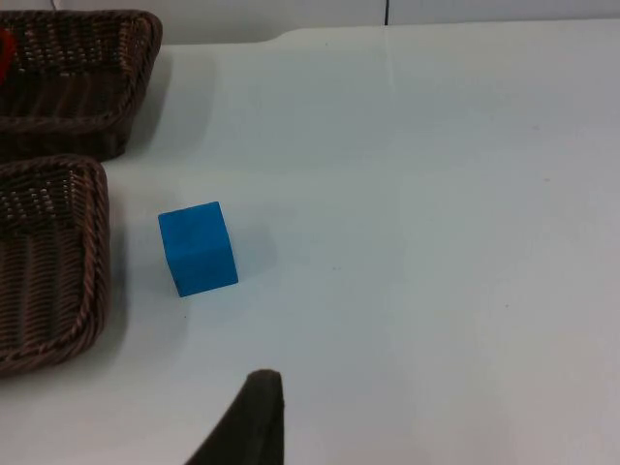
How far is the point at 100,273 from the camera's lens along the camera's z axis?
412mm

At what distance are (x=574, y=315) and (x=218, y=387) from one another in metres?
0.272

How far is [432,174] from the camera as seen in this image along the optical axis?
555mm

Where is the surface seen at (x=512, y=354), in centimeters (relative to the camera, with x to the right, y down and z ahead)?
(14.8, 7.6, 43.1)

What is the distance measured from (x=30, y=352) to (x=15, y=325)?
81 millimetres

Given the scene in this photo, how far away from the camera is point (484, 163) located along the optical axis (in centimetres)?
56.2

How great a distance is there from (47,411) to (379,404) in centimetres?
23.0

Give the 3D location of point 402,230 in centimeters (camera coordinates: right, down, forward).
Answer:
(8.1, -1.6, 51.2)

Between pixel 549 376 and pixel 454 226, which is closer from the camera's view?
pixel 549 376

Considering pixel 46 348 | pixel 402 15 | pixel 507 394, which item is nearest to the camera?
pixel 46 348

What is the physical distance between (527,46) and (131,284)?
0.517m

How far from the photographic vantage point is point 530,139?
0.582 meters

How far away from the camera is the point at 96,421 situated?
408mm

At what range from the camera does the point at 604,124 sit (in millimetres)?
592

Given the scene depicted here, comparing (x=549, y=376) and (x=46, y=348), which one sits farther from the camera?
(x=549, y=376)

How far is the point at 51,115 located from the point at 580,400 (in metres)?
0.542

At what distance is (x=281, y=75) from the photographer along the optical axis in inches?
26.27

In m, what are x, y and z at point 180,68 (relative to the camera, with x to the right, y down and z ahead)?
(-0.147, -0.208, 0.681)

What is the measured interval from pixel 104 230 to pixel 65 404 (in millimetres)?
127

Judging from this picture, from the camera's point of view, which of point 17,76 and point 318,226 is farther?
point 17,76

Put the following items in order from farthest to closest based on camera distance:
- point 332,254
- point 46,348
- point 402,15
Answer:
1. point 402,15
2. point 332,254
3. point 46,348

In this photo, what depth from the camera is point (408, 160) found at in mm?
569

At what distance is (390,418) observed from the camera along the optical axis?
0.402 m
